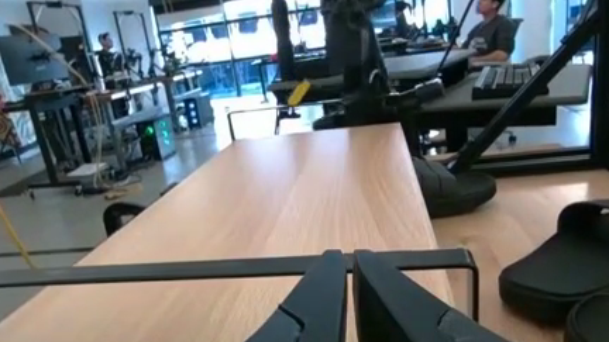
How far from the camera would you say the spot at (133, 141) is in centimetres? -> 471.1 cm
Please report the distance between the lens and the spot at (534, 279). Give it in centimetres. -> 38.5 cm
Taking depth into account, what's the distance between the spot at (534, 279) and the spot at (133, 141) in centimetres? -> 476.9 cm
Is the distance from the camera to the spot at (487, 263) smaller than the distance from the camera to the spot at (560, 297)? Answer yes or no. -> No
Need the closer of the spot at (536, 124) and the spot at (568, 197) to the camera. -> The spot at (568, 197)
